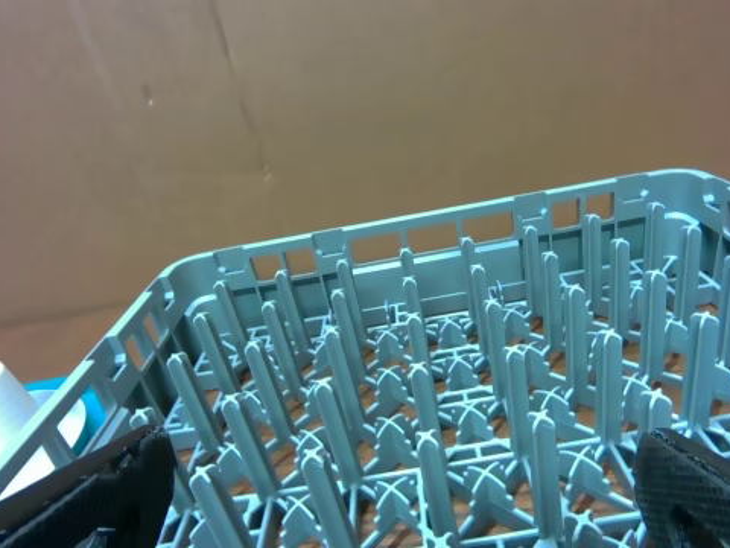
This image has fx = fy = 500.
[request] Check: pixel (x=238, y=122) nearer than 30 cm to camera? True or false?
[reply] false
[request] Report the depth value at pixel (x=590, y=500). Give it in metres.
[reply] I'd estimate 0.281 m.
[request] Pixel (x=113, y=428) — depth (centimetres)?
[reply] Somewhere near 33.0 cm.
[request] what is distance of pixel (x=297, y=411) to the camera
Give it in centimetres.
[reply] About 41.5 cm from the camera.
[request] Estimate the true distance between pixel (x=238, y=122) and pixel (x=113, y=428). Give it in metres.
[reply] Roughly 0.362 m.
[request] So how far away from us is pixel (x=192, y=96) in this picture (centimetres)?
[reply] That's 55.9 cm.
